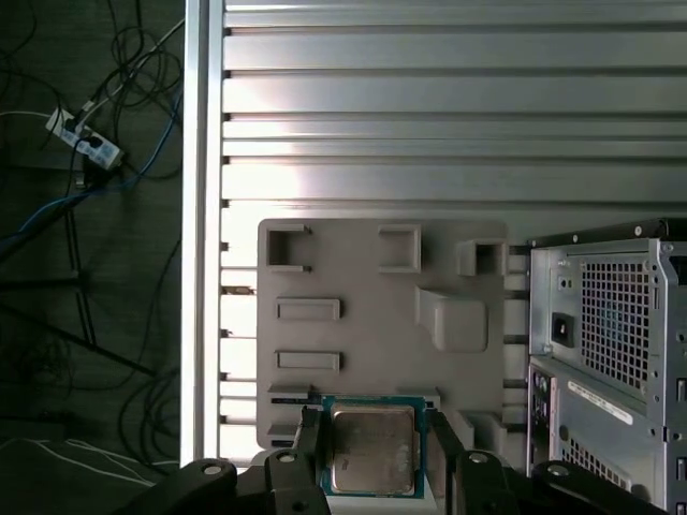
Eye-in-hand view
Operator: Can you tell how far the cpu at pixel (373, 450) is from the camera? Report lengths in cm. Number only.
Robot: 15.2
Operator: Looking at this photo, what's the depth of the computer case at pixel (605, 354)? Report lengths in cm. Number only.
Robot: 27.7
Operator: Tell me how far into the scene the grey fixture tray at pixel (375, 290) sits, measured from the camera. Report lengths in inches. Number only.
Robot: 14.8
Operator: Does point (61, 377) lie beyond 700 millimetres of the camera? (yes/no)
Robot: Yes.
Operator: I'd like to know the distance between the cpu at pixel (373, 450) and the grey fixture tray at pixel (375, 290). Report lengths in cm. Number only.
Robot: 22.9
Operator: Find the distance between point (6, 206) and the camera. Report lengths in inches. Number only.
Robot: 49.2
